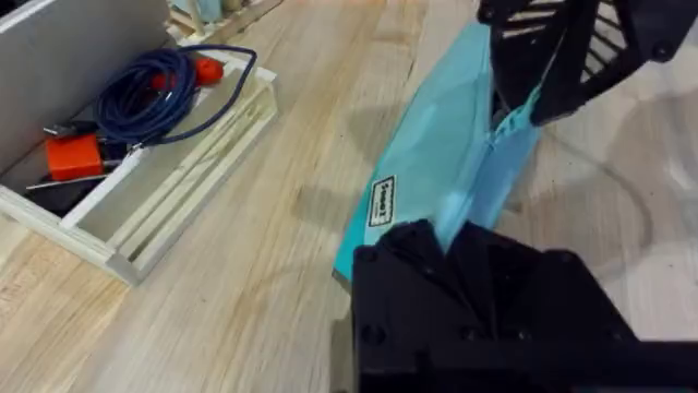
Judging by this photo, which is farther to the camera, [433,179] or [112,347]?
[112,347]

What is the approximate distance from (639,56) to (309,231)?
8.25 inches

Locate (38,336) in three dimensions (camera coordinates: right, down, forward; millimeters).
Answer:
(-187, 83, 242)

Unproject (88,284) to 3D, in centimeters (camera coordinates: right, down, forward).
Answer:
(-16.9, 5.5, 26.1)

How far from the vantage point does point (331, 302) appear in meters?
0.258

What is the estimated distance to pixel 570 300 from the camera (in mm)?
117

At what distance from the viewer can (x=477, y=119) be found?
8.65 inches

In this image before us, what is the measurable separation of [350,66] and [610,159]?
241mm

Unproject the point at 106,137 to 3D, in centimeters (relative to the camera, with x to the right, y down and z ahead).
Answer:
(-16.7, -4.4, 27.7)

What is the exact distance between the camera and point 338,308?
25.6 centimetres

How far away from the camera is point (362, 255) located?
0.472 ft

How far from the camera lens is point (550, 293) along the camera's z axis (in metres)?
0.121

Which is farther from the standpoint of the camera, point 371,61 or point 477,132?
point 371,61

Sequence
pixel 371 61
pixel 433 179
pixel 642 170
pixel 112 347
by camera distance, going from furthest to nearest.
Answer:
pixel 371 61 → pixel 642 170 → pixel 112 347 → pixel 433 179

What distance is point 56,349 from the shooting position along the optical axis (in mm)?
238

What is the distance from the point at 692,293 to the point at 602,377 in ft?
0.824

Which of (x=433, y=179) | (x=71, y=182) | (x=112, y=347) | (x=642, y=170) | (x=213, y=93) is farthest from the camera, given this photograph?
(x=642, y=170)

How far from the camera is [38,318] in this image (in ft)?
0.814

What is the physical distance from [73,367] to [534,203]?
32.6 cm

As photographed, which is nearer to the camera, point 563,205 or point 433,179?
point 433,179

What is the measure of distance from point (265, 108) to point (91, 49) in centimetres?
12.6

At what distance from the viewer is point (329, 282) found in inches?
10.44

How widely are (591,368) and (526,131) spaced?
16.7 centimetres
